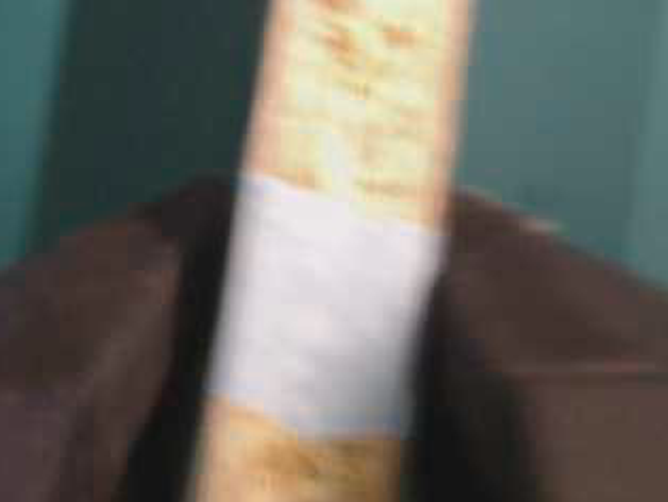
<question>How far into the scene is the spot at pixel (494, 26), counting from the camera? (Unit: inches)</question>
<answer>approximately 7.4in</answer>
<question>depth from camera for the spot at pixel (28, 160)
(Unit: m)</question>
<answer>approximately 0.203m</answer>
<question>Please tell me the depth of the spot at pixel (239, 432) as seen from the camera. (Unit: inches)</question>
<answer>approximately 4.4in</answer>
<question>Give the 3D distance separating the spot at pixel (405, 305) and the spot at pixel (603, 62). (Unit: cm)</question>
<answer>approximately 8.2cm</answer>
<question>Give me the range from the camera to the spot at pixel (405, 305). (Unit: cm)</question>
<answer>approximately 11.6cm</answer>
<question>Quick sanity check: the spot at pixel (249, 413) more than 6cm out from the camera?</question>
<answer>yes</answer>
